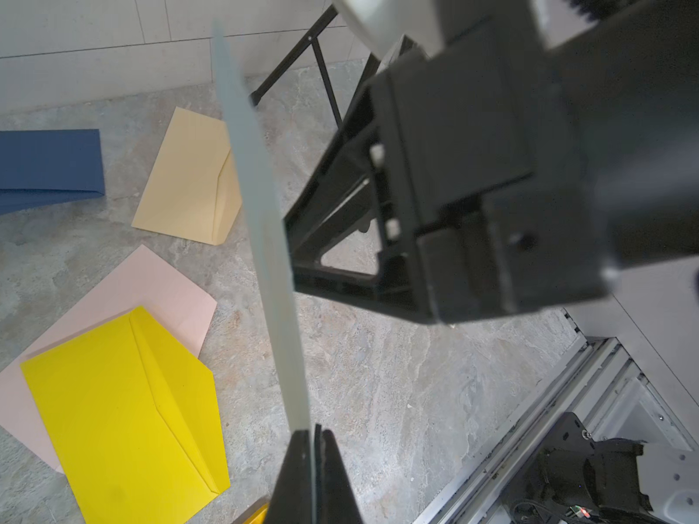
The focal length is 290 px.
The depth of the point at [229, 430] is 31.6 cm.
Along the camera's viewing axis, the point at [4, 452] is 23.4 cm out.
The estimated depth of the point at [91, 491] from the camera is 24.8 cm.
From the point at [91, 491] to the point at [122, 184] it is 33.9 cm.
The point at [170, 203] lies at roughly 38.8 cm from the camera.
